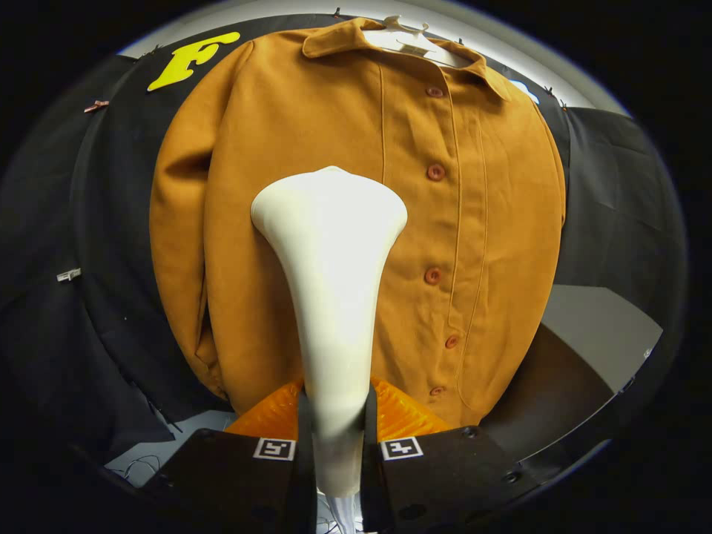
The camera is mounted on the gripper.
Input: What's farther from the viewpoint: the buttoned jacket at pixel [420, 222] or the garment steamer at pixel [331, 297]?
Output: buttoned jacket
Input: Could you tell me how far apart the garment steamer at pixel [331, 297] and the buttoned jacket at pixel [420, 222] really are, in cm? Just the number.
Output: 10.8
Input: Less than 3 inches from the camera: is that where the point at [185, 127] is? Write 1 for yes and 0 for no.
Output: 0
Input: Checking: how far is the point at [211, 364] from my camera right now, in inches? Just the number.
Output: 8.4
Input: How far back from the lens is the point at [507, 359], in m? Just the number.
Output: 0.222
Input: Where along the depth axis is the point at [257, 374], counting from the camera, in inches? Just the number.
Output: 7.0
